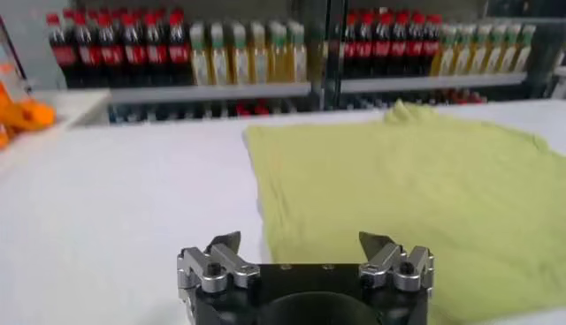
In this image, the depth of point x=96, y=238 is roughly 264 mm.
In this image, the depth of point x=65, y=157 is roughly 358 mm.
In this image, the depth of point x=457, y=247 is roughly 267 mm.
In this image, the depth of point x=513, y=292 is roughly 235 mm.
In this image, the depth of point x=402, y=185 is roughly 337 mm.
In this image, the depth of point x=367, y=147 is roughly 401 mm.
